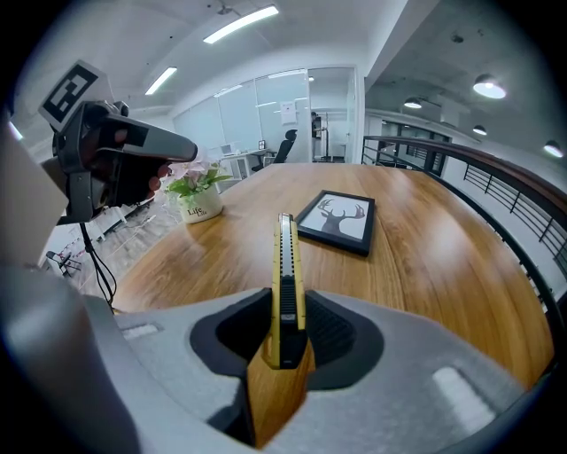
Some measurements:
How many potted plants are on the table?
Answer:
Just one.
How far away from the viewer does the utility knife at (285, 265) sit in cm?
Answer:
About 12.0 cm.
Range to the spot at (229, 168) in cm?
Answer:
About 333.3 cm.
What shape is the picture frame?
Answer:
The picture frame is rectangular.
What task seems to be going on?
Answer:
Arranging items on a table
